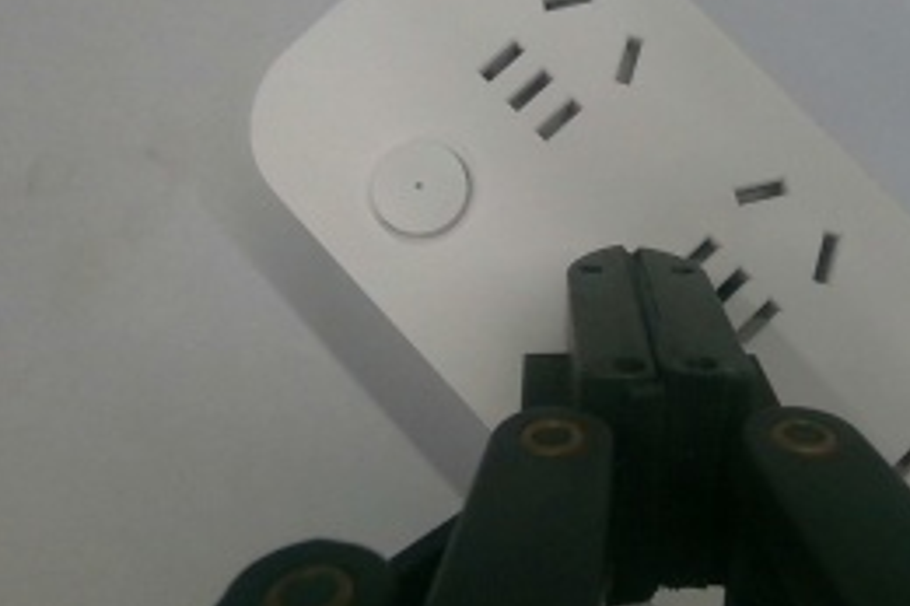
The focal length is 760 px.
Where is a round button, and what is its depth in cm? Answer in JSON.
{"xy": [418, 180], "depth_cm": 11.2}
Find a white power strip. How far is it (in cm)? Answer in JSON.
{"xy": [516, 117], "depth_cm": 11.4}
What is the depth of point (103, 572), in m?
0.135
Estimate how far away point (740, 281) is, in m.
0.112
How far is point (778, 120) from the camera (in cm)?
11.4
